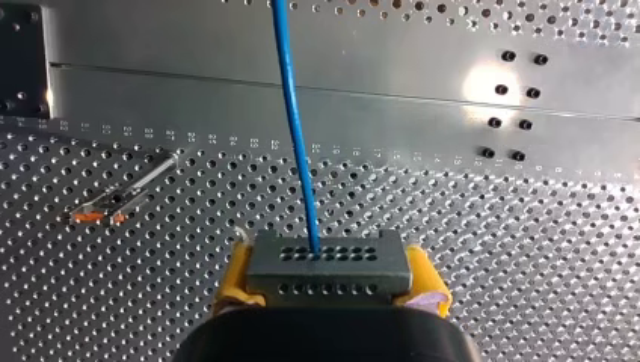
Q1. what is distance of the spot at pixel [568, 47] to the camera
Report lengths in m.
A1. about 0.414m

Q2. Is the camera closer to the spot at pixel [513, 341] than to the spot at pixel [606, 95]? Write 1 for yes and 0 for no.
A2. 0

Q3. Estimate depth: the spot at pixel [177, 322]. Report lengths in m.
A3. about 0.497m

